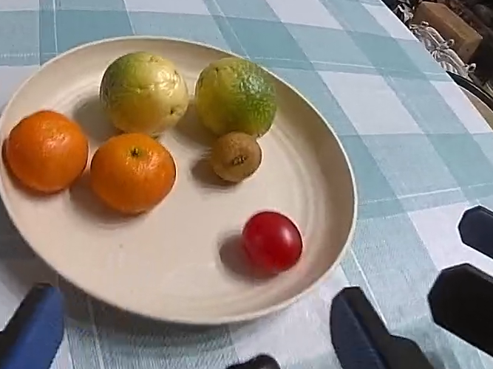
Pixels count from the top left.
Q: After mirroring the image left-to-right, which would appear higher, the red tomato at x=271, y=242 or the green citrus?
A: The green citrus.
Q: To shift the view from the red tomato at x=271, y=242 toward the yellow-green fruit at x=145, y=91, should the camera pan left or right?
A: Left.
Q: Does nudging the yellow-green fruit at x=145, y=91 on its right side, as the camera sees it, move it closer or farther, relative to the red tomato at x=271, y=242?
A: Farther.
